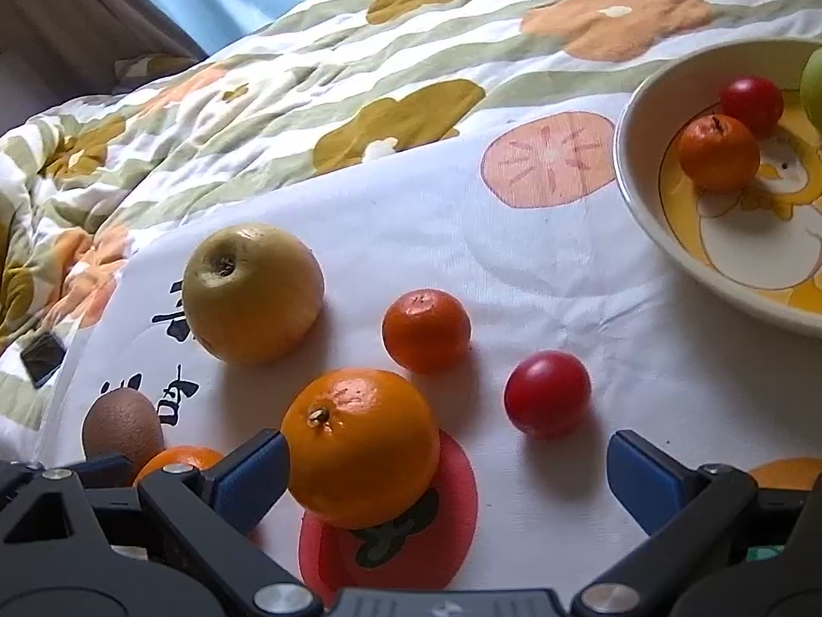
Would the red cherry tomato make it through a 8 cm-wide passage?
A. Yes B. No
A

i need the depth for the white cloth
A. 41.5 cm B. 13.8 cm C. 23.9 cm D. 8.0 cm
C

how far away is the red cherry tomato from the camera in this shot
A. 19.5 cm B. 34.5 cm C. 11.0 cm D. 6.2 cm
A

